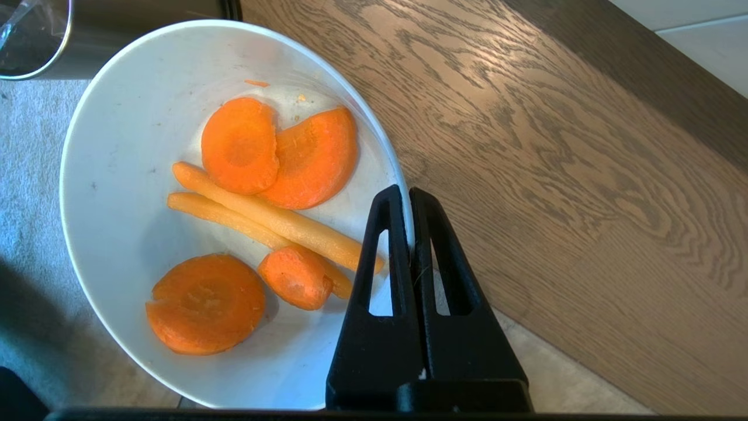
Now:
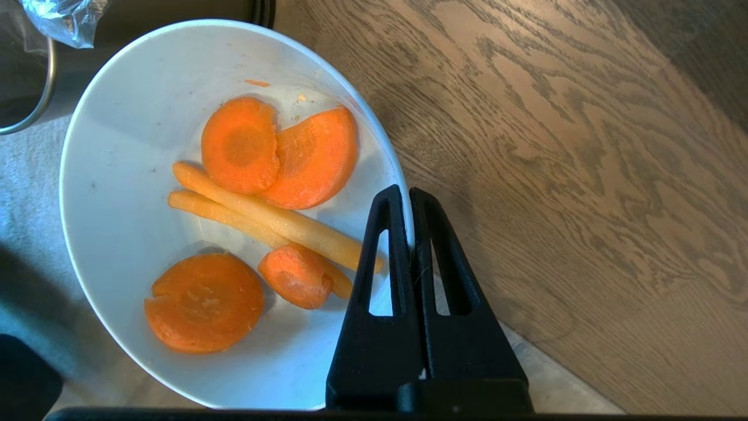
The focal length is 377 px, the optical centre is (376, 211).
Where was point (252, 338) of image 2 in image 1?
moved
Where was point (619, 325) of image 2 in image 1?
[567, 277]
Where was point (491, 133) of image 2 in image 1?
[419, 106]
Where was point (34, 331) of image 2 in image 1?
[28, 359]
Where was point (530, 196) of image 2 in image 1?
[462, 158]
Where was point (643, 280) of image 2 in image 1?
[575, 227]
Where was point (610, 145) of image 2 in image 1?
[516, 105]
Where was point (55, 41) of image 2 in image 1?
[74, 3]
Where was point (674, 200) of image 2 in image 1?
[580, 146]
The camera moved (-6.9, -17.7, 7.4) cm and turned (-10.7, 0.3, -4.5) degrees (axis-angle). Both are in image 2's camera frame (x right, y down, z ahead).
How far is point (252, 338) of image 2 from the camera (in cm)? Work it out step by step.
Same point in image 1: it moved, so can't triangulate
Depth: about 14.8 cm
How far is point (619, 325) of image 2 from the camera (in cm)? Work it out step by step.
Same point in image 1: (567, 277)
Lens distortion: small
Without the rotation = (567, 277) rotated by (10.7, -0.3, 4.5) degrees = (558, 220)
Shift in y = 220 - 325 = -105 px
Pixels from centre = 220 - 211 = 9 px
Depth = (focal length * move down - pixels from centre * move ahead) / shift = (377 * (-17.7) - 9 * 7.4) / (-105) = (-6672.9 - 66.6) / (-105) = -6739.5 / (-105) = 64.2 cm
